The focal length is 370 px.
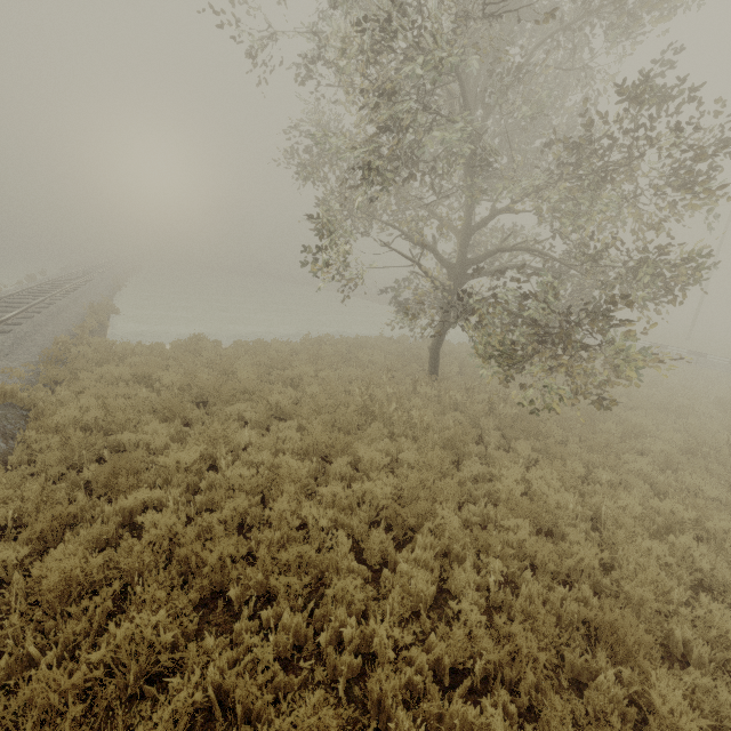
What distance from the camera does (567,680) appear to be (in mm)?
3852

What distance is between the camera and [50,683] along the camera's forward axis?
113 inches

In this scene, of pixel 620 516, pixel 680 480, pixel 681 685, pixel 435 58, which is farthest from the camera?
pixel 680 480

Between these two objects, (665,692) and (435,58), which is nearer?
(665,692)

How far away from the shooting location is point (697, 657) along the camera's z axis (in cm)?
411

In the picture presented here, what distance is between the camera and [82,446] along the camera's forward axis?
6645 millimetres

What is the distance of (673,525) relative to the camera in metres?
6.28

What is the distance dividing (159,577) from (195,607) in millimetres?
620

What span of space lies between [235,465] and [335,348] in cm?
928

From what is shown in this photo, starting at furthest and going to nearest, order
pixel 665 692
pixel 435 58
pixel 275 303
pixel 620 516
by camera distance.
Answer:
pixel 275 303, pixel 620 516, pixel 435 58, pixel 665 692

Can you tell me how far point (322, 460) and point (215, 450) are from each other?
214 cm

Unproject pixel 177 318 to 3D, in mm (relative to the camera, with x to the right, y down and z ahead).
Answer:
(-12241, -3088, 23812)

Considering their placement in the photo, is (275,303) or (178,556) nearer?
(178,556)

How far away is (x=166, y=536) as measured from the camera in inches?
187

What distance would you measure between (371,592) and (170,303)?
32.2 m

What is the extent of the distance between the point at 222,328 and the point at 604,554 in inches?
806

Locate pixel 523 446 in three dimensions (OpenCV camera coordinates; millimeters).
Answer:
(3527, 1795, 8148)

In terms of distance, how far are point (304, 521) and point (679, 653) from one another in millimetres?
4965

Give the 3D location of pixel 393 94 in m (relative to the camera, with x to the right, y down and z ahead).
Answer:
(0.48, -4.65, 6.27)

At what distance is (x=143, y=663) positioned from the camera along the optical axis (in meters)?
3.45

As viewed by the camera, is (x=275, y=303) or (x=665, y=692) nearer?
(x=665, y=692)

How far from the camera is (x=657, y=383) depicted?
15273 millimetres
